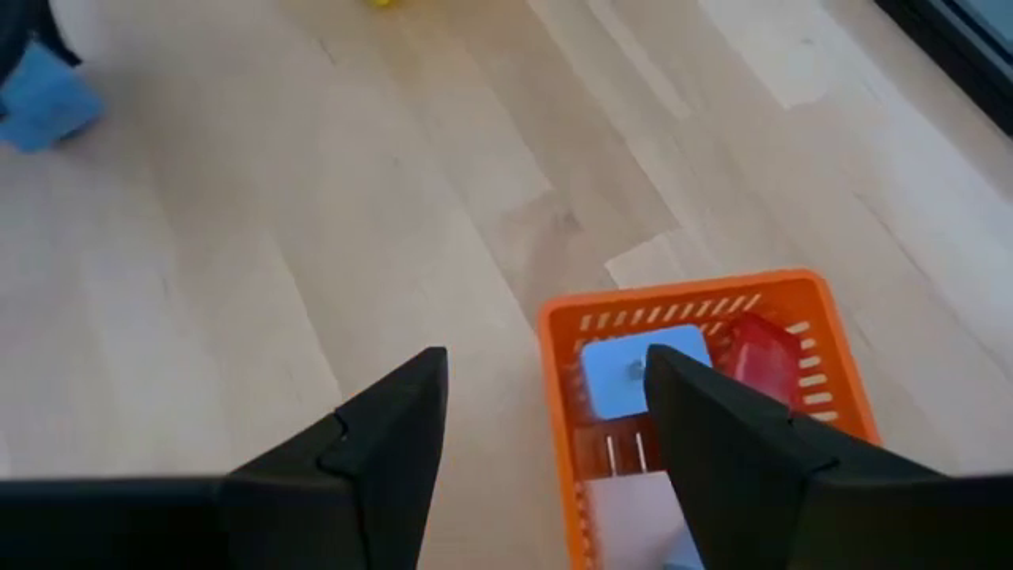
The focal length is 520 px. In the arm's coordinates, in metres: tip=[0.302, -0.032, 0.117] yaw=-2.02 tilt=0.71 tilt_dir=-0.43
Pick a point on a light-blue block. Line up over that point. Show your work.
Light-blue block: pixel (610, 357)
Spot straight below the gripper: (533, 423)
Offset right in the picture ≈ 0.027 m
Offset up in the picture ≈ 0.018 m
Picture right, in the arm's axes = (cos(yaw), sin(yaw)) = (cos(-2.02), sin(-2.02)) = (-0.434, -0.901)
Picture up, in the arm's axes = (-sin(yaw), cos(yaw)) = (0.901, -0.434)
Move = offset right × picture right + offset up × picture up = 0.027 × (-0.434, -0.901) + 0.018 × (0.901, -0.434) = (0.005, -0.032) m
Goal = tip + move = (0.302, -0.032) + (0.005, -0.032) = (0.307, -0.064) m
Length of the move = √(0.005² + (-0.032)²) = 0.032 m
Already lined up (within 0.02 m)? 0.032 ≥ 0.02, so no
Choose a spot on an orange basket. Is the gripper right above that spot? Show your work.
Orange basket: pixel (785, 295)
Spot straight below the gripper: (533, 423)
Offset right in the picture ≈ 0.099 m
Offset up in the picture ≈ 0.044 m
Picture right, in the arm's axes = (cos(yaw), sin(yaw)) = (cos(-2.02), sin(-2.02)) = (-0.434, -0.901)
Picture up, in the arm's axes = (-sin(yaw), cos(yaw)) = (0.901, -0.434)
Move = offset right × picture right + offset up × picture up = 0.099 × (-0.434, -0.901) + 0.044 × (0.901, -0.434) = (-0.003, -0.108) m
Goal = tip + move = (0.302, -0.032) + (-0.003, -0.108) = (0.299, -0.140) m
Length of the move = √((-0.003)² + (-0.108)²) = 0.108 m
Lined up (within 0.02 m)? 0.108 ≥ 0.02, so no
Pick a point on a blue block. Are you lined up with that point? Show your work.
Blue block: pixel (51, 103)
Spot straight below the gripper: (533, 423)
Offset right in the picture ≈ -0.242 m
Offset up in the picture ≈ 0.154 m
Picture right, in the arm's axes = (cos(yaw), sin(yaw)) = (cos(-2.02), sin(-2.02)) = (-0.434, -0.901)
Picture up, in the arm's axes = (-sin(yaw), cos(yaw)) = (0.901, -0.434)
Move = offset right × picture right + offset up × picture up = -0.242 × (-0.434, -0.901) + 0.154 × (0.901, -0.434) = (0.244, 0.151) m
Goal = tip + move = (0.302, -0.032) + (0.244, 0.151) = (0.546, 0.119) m
Length of the move = √(0.244² + 0.151²) = 0.287 m
Lined up (within 0.02 m)? 0.287 ≥ 0.02, so no
